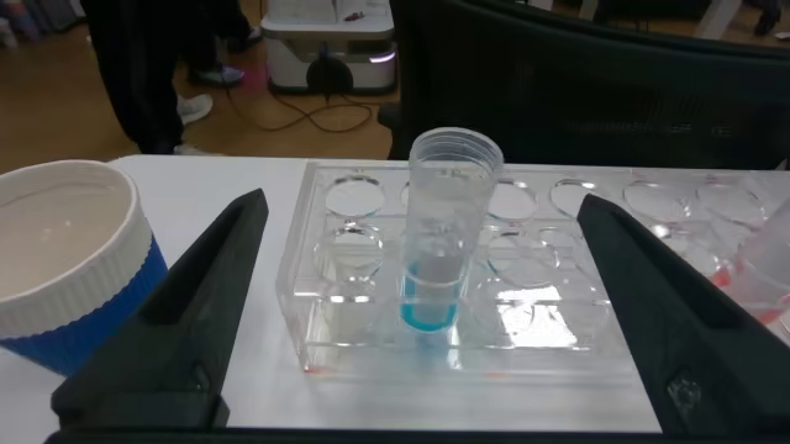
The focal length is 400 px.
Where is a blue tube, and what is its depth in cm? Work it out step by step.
Position in the image: (447, 234)
Endpoints: (406, 218), (478, 241)
Size in the image = √((478 - 406)² + (241 - 218)²) = 76 px
Real size ≈ 2.8 cm
Depth = focal length · real size / size in the image = 400 · 2.8 / 76 = 14.7 cm
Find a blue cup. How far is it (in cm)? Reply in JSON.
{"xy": [62, 278], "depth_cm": 12.9}
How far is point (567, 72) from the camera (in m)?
0.321
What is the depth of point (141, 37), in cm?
107.8
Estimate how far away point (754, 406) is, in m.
0.072
